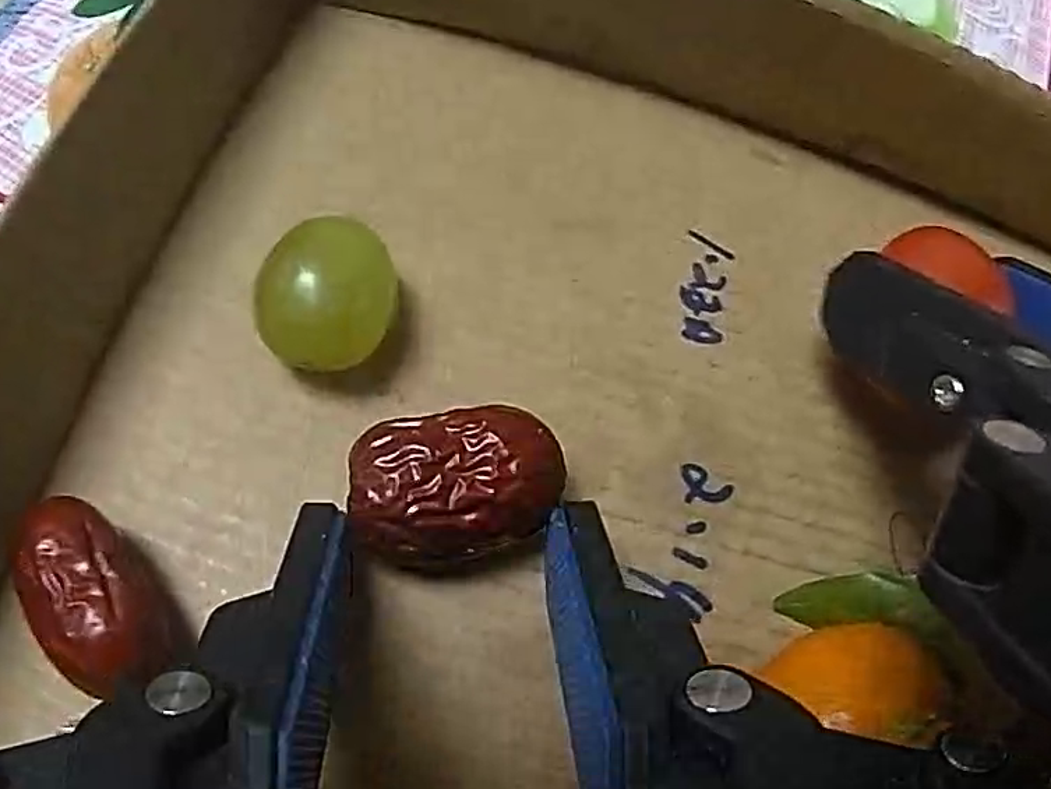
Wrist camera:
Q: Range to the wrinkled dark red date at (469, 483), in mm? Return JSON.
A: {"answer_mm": 118}
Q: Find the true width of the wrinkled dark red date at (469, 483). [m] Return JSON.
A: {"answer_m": 0.022}
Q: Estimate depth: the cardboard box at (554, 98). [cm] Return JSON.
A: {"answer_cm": 17.1}
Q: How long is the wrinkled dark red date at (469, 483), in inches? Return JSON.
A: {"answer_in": 1.2}
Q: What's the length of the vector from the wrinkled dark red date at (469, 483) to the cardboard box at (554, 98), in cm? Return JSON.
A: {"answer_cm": 8.8}
